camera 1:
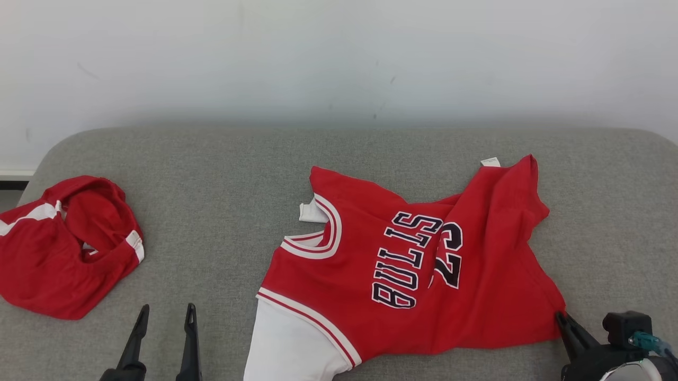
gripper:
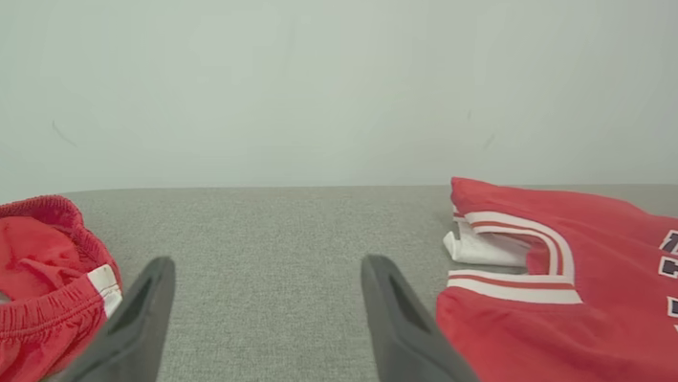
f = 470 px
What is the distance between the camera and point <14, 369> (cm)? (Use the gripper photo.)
20.4

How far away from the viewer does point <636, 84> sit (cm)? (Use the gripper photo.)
67.0

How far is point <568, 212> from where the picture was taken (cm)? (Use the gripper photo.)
35.4

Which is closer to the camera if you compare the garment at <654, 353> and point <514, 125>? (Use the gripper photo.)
garment at <654, 353>

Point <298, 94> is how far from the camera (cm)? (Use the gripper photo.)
61.8

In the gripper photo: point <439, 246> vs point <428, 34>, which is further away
point <428, 34>

